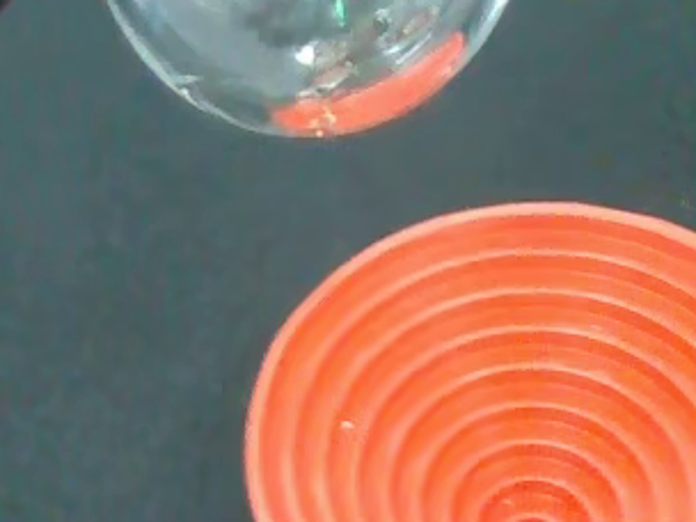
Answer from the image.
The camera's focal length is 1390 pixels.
Prompt: From the camera, how far is the surface at (301, 207) (millimeters)? Just the number.
Response: 338

Prompt: Need depth of the surface at (170, 271) from the camera. (Unit: millimeters) Just the number.
Response: 329

Prompt: Would you say the surface at (285, 252) lies more than 770 mm from where the camera is? Write 1 for yes and 0 for no.
Response: 0

Prompt: What's the camera depth reading for the surface at (328, 220) (millimeters)? Just the number.
Response: 335

Prompt: In this picture, how far from the camera is the surface at (374, 165) (millimeters)? Just the number.
Response: 345

Prompt: What's the z-distance of the surface at (28, 518) from the camera (millimeters)? Just the number.
Response: 292

Prompt: Give an estimate of the distance between the surface at (301, 207) and the surface at (170, 271). (Unit: millimeters) Just the number.
Response: 36

